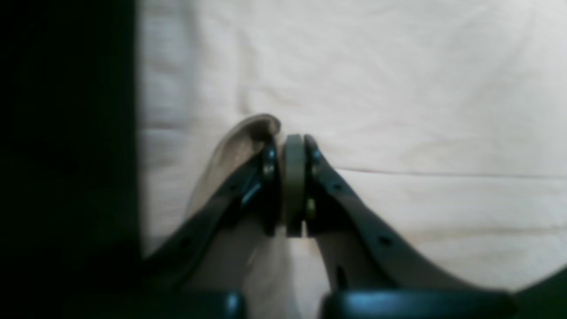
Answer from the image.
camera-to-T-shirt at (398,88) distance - 168 millimetres.
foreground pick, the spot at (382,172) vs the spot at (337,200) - The spot at (337,200).
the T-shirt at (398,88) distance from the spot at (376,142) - 44 millimetres.
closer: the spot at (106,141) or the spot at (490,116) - The spot at (106,141).
